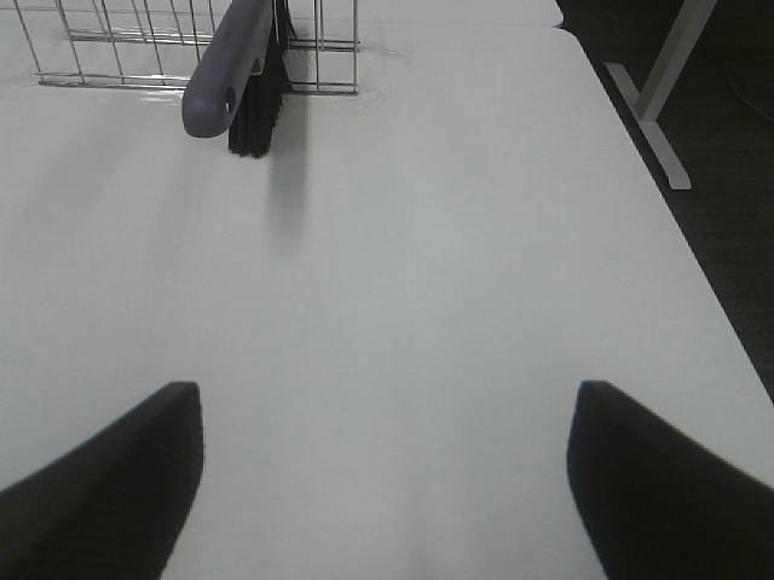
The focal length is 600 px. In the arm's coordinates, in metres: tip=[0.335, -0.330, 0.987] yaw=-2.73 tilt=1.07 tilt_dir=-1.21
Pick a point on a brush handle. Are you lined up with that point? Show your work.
Brush handle: pixel (240, 39)
Spot straight below the gripper: below the image
Offset right in the image ≈ -0.087 m
Offset up in the image ≈ 0.345 m
Image right, in the arm's axes = (cos(yaw), sin(yaw)) = (cos(-2.73), sin(-2.73)) = (-0.916, -0.400)
Image up, in the arm's axes = (-sin(yaw), cos(yaw)) = (0.400, -0.916)
Move = offset right · image right + offset up · image up = -0.087 · (-0.916, -0.400) + 0.345 · (0.400, -0.916) = (0.218, -0.281) m
Target = tip + move = (0.335, -0.330) + (0.218, -0.281) = (0.553, -0.611) m
Distance to move = √(0.218² + (-0.281)²) = 0.356 m
Lined up (within 0.02 m)? 0.356 ≥ 0.02, so no
